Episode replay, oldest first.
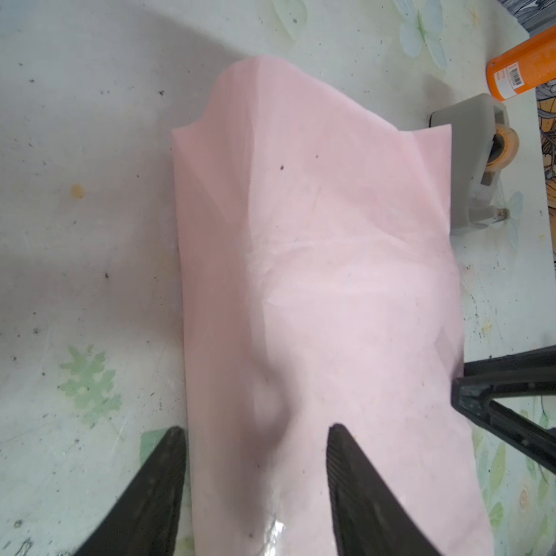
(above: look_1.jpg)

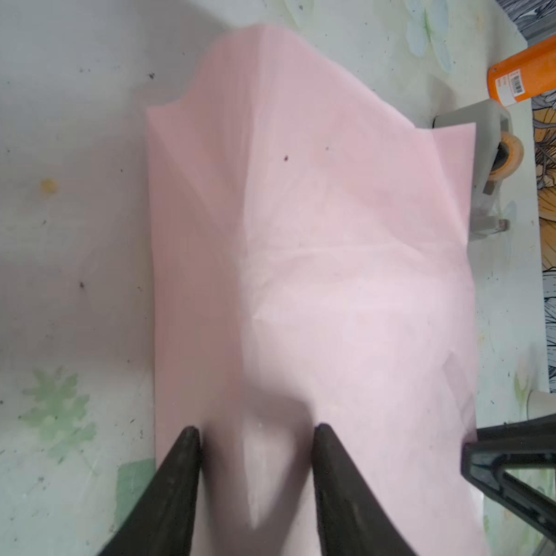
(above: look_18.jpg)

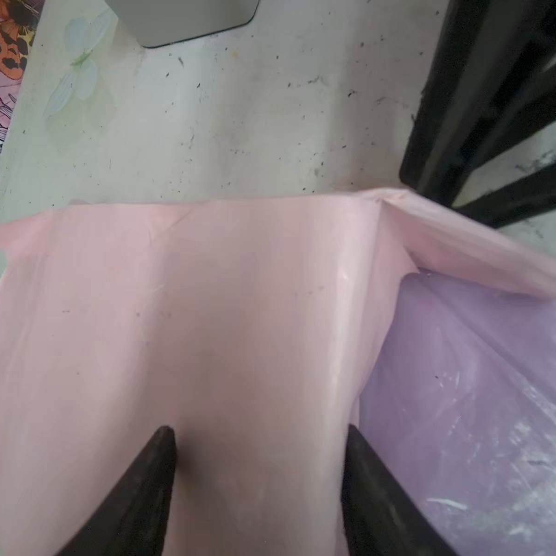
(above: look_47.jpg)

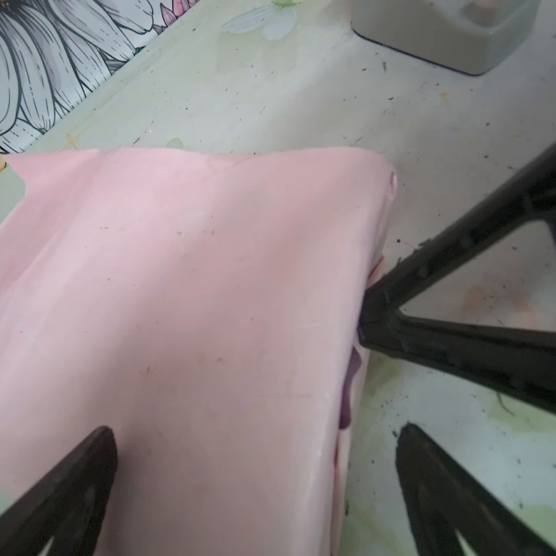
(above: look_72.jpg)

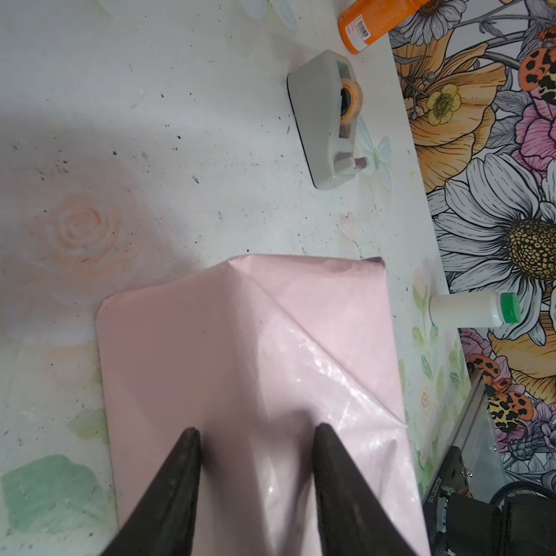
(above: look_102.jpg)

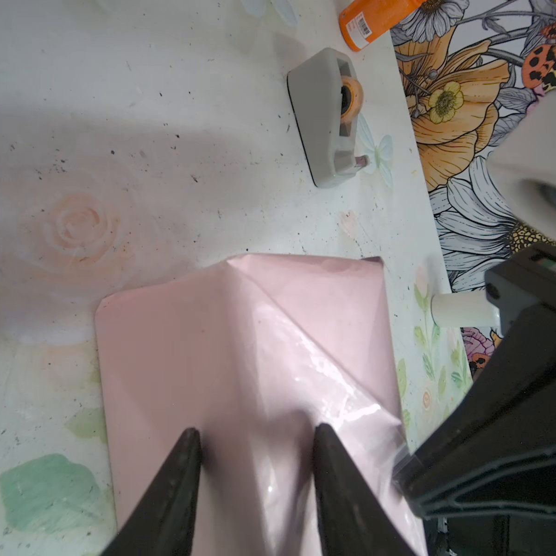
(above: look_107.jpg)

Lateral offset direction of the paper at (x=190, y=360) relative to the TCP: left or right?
With respect to the fingers, the paper at (x=190, y=360) is located on the left.

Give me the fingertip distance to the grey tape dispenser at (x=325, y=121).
Right now, the grey tape dispenser at (x=325, y=121) is 0.293 m from the gripper tips.

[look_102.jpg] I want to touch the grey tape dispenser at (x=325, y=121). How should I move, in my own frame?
The three-part move needed to put the fingertips on the grey tape dispenser at (x=325, y=121) is 0.071 m right, 0.071 m up and 0.277 m forward.

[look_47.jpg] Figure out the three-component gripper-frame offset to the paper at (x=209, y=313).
The gripper-frame move from the fingertips to the paper at (x=209, y=313) is 0.014 m left, 0.033 m up and 0.019 m forward.

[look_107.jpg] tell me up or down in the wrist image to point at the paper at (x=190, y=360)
For pointing at the paper at (x=190, y=360), the required shift in the wrist image is up.

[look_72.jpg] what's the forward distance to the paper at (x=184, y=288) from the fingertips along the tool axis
Along the gripper's pointing direction, the paper at (x=184, y=288) lies ahead of the fingertips by 0.036 m.

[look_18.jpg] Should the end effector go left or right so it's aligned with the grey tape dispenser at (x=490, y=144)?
To bring the tool in line with the grey tape dispenser at (x=490, y=144), nudge it right.

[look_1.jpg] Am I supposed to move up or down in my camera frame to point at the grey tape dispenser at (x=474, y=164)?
For the jaws to point directly at the grey tape dispenser at (x=474, y=164), the camera frame direction is up.

